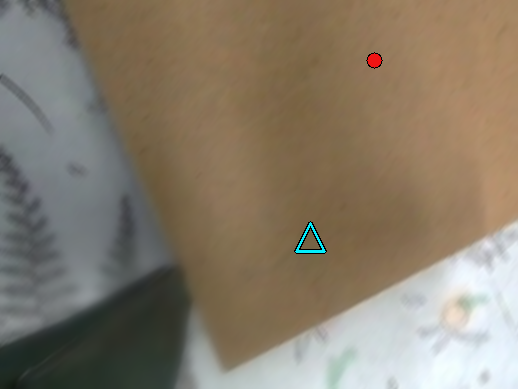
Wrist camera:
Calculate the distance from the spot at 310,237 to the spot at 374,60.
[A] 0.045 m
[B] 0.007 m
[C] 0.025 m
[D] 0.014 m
A
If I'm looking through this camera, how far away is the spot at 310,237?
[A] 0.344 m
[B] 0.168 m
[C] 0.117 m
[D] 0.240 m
B
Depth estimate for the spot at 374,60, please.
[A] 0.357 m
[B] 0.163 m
B
